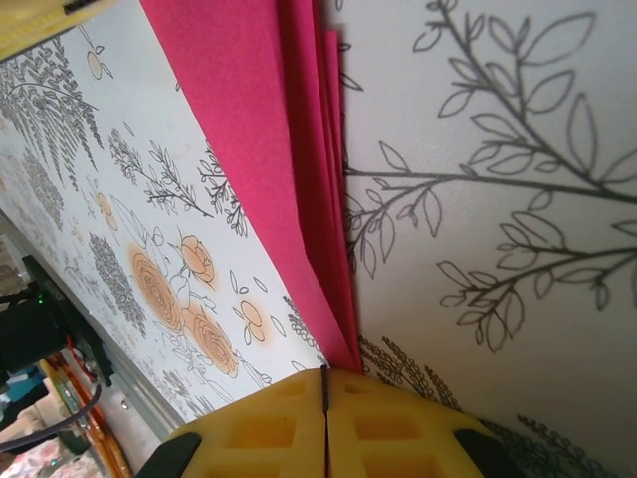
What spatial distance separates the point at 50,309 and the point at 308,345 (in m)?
0.399

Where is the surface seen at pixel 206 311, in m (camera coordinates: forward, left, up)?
(0.135, 0.040, -0.025)

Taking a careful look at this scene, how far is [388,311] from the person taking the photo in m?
0.071

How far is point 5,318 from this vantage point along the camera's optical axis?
374mm

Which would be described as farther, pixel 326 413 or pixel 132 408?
pixel 132 408

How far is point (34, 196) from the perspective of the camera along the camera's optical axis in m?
0.279

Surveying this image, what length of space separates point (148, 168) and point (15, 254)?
1.987 ft

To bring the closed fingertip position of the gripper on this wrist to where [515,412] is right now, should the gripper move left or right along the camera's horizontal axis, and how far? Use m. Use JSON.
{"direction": "right", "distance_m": 0.029}

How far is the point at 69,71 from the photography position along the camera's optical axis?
0.131m

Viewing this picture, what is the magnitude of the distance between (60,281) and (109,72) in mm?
337

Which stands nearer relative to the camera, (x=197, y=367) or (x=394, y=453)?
(x=394, y=453)

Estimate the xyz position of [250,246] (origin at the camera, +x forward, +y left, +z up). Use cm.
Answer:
(9.6, 1.8, -0.2)

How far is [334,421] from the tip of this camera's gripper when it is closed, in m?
0.027

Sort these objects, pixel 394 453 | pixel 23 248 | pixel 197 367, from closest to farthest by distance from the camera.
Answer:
1. pixel 394 453
2. pixel 197 367
3. pixel 23 248

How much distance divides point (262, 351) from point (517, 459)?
0.238 ft

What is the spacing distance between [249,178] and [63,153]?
146mm

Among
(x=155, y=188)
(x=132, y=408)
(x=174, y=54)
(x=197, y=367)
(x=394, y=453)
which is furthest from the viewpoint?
(x=132, y=408)

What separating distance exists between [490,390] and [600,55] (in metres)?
0.050

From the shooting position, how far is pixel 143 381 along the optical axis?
281 mm

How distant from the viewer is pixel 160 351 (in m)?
0.206

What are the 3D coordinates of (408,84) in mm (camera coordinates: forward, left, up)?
(51, -11, 20)

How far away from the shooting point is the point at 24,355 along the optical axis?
1.229ft

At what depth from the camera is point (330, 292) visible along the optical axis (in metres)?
0.077

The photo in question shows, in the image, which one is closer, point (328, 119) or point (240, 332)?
point (328, 119)

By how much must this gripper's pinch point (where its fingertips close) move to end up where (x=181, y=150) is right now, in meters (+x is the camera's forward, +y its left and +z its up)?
(0.007, 0.037, 0.058)

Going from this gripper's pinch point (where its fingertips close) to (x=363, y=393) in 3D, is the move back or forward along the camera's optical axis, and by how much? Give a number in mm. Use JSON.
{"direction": "back", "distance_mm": 17}

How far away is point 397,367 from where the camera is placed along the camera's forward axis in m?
0.076
